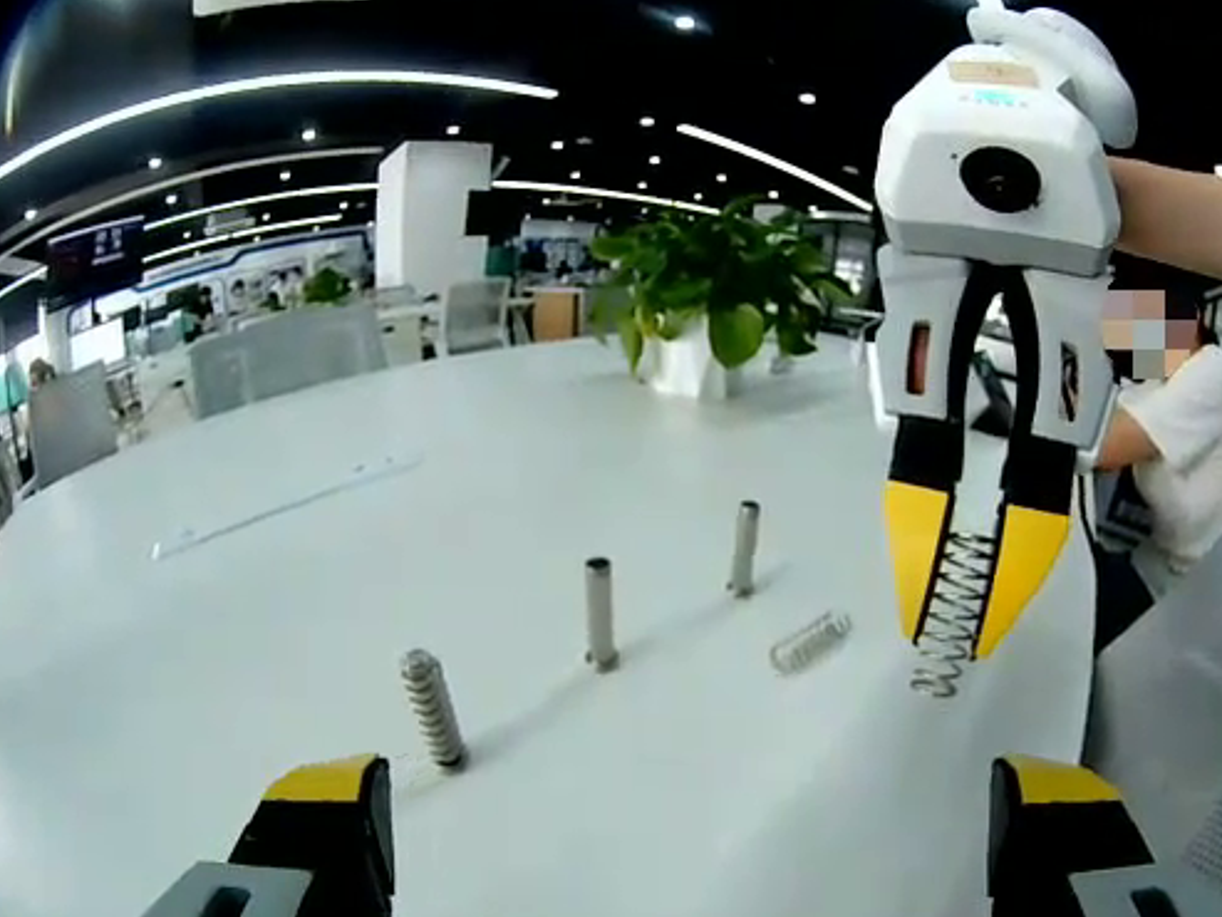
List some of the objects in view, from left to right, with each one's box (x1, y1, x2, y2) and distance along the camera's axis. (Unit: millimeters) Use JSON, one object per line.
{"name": "gray mesh chair", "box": [188, 302, 389, 419], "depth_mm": 800}
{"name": "green potted plant", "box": [302, 265, 352, 305], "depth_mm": 2293}
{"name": "gray mesh chair", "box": [439, 278, 511, 357], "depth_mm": 2824}
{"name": "black monitor", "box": [464, 191, 523, 243], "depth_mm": 3100}
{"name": "metal pin", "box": [585, 558, 620, 674], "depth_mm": 224}
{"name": "green potted plant", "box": [592, 196, 850, 397], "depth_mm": 612}
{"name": "metal pin", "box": [726, 501, 761, 600], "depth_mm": 310}

